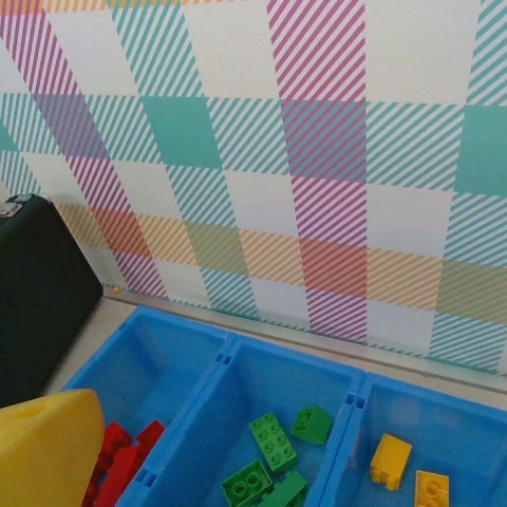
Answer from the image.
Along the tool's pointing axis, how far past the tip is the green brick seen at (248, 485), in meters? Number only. 0.217
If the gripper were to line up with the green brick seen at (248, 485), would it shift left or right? left
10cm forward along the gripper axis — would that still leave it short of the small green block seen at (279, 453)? Yes.
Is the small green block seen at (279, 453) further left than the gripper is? Yes.
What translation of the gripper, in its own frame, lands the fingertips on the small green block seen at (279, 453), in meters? left 0.025, down 0.333, forward 0.250
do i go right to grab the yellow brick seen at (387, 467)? Yes.
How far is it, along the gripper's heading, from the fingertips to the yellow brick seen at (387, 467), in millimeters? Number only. 221
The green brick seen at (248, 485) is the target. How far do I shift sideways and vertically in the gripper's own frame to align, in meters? left 0.056, down 0.341
